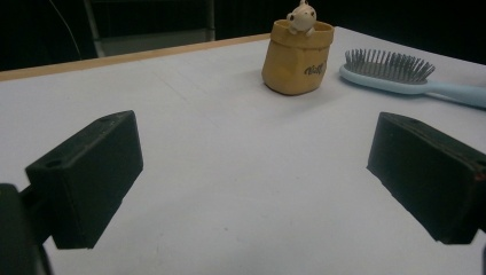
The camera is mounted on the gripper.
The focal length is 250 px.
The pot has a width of 7.6 centimetres.
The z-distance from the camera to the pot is 28.8 centimetres.
